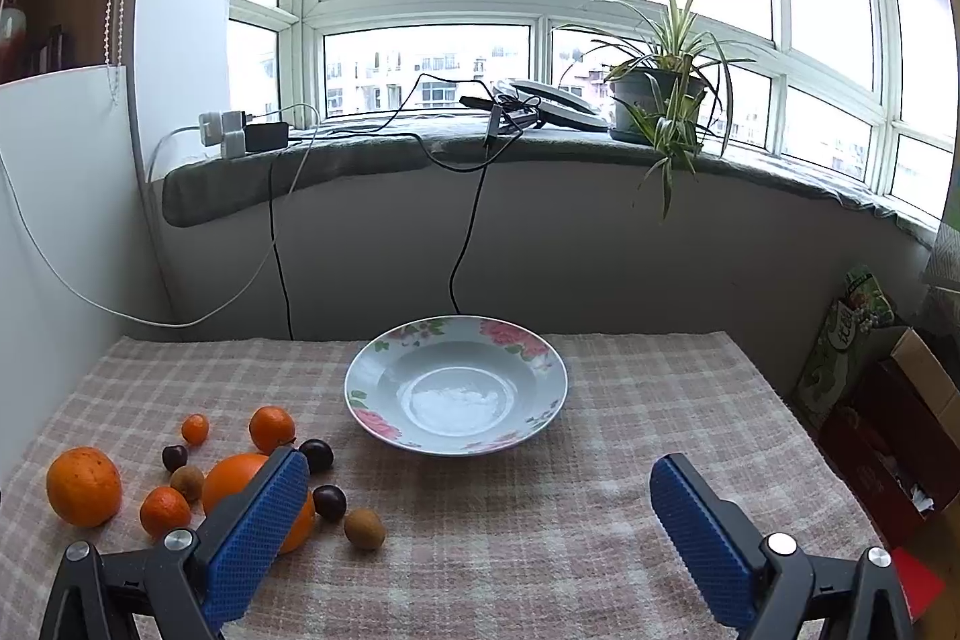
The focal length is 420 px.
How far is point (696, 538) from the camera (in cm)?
7.5
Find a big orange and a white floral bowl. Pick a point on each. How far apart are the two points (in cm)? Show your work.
Big orange: at (232, 474), depth: about 20.4 cm
White floral bowl: at (448, 386), depth: about 36.1 cm
Gap in the image plane: about 12.5 cm
Depth gap = 36.1 - 20.4 = 15.7 cm
Distance = sqrt(gap in the image plane^2 + depth gap^2) = sqrt(12.5^2 + 15.7^2) = 20.1 cm
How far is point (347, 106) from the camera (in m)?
1.112
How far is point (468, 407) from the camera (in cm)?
34.0
